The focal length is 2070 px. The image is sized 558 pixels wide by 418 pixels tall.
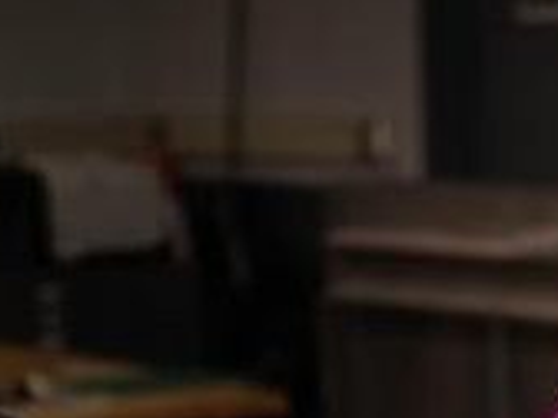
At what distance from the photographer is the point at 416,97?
4987mm

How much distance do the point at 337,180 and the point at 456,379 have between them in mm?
1012

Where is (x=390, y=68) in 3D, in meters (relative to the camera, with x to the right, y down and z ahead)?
(0.27, -0.34, 5.07)

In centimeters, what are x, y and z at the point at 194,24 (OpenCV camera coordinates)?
(-23, -51, 583)

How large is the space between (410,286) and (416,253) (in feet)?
0.27

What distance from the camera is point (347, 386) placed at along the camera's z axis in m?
4.67

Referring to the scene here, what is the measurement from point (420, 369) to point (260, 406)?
87 cm

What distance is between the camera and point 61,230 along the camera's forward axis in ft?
16.8

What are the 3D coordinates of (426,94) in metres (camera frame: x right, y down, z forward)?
(0.35, -0.27, 4.95)

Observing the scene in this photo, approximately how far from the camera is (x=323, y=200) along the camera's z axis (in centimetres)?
505

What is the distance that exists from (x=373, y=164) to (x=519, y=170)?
0.45m

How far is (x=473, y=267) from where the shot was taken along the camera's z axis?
172 inches

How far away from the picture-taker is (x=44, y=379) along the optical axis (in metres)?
3.81

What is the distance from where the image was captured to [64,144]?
5975 mm

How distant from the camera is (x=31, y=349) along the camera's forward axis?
4.51 metres

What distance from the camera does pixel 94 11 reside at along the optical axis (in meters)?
6.06
